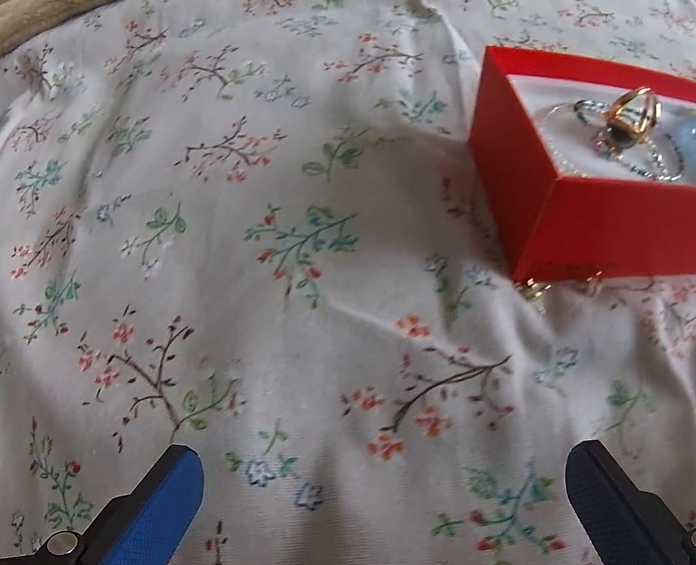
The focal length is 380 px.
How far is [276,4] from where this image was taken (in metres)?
0.313

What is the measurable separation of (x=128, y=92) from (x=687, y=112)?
0.360 meters

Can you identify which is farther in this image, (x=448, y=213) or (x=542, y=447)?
(x=448, y=213)

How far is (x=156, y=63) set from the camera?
29.0cm

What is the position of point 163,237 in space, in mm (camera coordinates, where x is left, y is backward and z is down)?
(86, -196, -22)

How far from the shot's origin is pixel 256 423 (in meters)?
0.147

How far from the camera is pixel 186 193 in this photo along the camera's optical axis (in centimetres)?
20.7

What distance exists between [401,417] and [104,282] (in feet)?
0.482

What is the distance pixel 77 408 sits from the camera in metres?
0.155

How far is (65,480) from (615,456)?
0.215 m

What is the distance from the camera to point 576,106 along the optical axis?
0.181 metres

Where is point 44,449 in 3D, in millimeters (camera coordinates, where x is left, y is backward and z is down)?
(131, -149, 67)

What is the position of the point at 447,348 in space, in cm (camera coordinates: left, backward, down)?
(-3.5, -15.6, 2.4)

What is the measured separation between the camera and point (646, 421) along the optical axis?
140 millimetres

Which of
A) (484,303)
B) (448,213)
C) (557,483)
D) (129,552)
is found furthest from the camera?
(448,213)

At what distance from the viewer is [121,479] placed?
0.456ft

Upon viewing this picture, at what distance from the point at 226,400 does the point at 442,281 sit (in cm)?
9.2

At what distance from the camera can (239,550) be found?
12.5 cm

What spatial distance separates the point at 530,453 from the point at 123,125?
0.952ft

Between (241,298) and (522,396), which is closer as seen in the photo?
(522,396)

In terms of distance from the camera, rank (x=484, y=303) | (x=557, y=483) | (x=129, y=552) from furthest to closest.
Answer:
(x=484, y=303)
(x=557, y=483)
(x=129, y=552)

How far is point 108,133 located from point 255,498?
0.246m

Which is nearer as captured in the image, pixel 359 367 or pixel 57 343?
pixel 359 367
